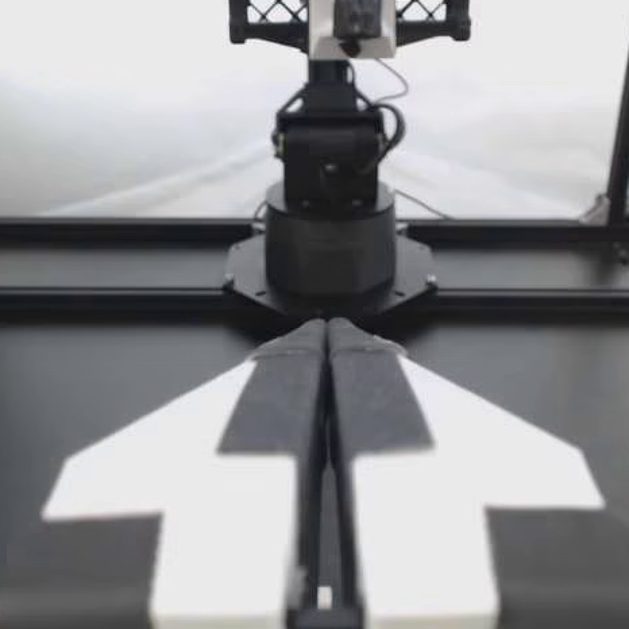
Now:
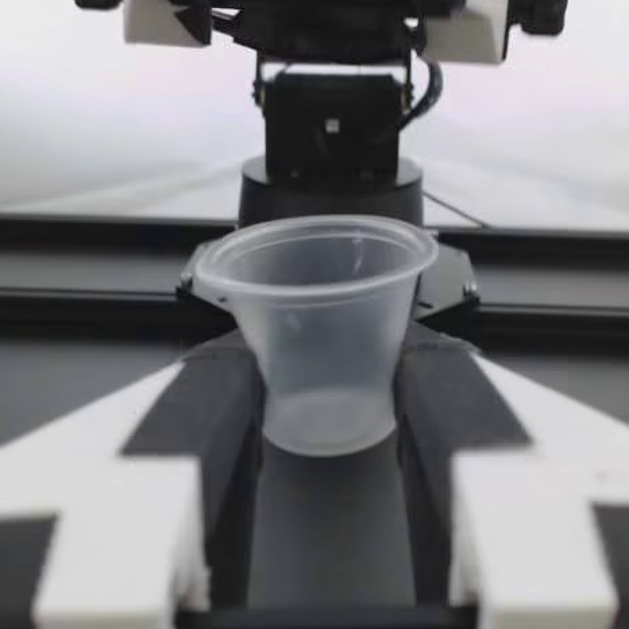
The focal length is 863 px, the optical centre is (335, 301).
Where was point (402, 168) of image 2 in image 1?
[381, 194]
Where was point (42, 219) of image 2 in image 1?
[102, 222]
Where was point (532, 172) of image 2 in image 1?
[479, 165]
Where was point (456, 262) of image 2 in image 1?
[422, 255]
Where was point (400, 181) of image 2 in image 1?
[379, 207]
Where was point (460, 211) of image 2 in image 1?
[423, 201]
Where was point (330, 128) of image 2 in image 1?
[329, 168]
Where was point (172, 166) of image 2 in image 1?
[191, 166]
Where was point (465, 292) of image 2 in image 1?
[427, 282]
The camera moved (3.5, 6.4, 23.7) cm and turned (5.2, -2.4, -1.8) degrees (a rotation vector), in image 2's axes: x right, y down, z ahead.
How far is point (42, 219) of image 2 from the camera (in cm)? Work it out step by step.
Same point in image 1: (102, 222)
Lens distortion: small
With the camera's turn undone = (102, 222) rotated by (-5.2, 2.4, 1.8) degrees = (143, 294)
Disparity in x = 143 − 42 = 101 px
Pixels from centre = 143 − 335 = -192 px
Depth = (focal length × move right − pixels from centre × move ahead) / disparity = (863 × 3.5 − (-192) × 23.7) / 101 = (3020.5 − (-4550.4)) / 101 = 7570.9 / 101 = 75.0 cm
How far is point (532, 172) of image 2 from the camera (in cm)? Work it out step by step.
Same point in image 1: (479, 165)
Lens distortion: small
With the camera's turn undone = (479, 165) rotated by (-5.2, 2.4, 1.8) degrees = (518, 249)
Disparity in y = 249 − 172 = 77 px
Pixels from centre = 249 − 301 = -52 px
Depth = (focal length × move down − pixels from centre × move ahead) / disparity = (863 × 6.4 − (-52) × 23.7) / 77 = (5523.2 − (-1232.4)) / 77 = 6755.6 / 77 = 87.7 cm
